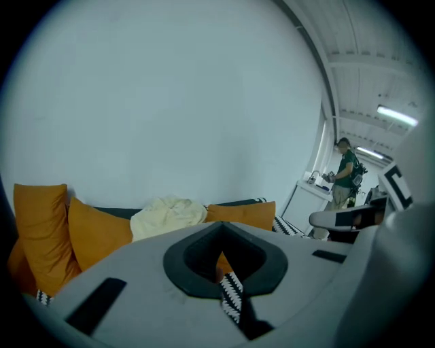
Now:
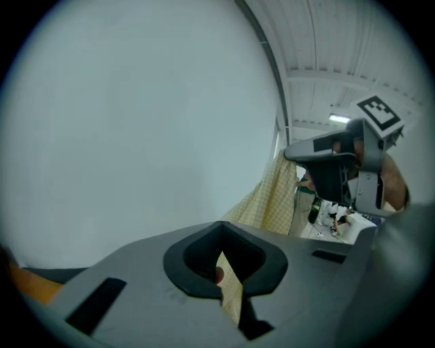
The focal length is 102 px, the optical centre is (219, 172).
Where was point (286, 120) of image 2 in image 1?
[333, 109]
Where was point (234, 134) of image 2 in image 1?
[280, 117]
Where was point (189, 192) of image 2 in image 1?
[241, 160]
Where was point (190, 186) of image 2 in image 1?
[242, 155]
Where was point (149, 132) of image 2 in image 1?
[217, 108]
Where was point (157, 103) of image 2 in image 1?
[222, 88]
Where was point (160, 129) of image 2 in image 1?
[225, 107]
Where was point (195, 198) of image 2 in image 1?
[244, 167]
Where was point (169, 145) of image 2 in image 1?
[230, 119]
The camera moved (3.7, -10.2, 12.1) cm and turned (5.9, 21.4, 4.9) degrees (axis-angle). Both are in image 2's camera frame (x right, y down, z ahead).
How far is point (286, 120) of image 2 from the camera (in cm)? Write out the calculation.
In image 1: (333, 109)
Lens distortion: too large to triangulate
Depth ~ 259.3 cm
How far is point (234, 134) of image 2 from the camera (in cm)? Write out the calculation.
In image 1: (280, 117)
Lens distortion: too large to triangulate
Depth ~ 63.4 cm
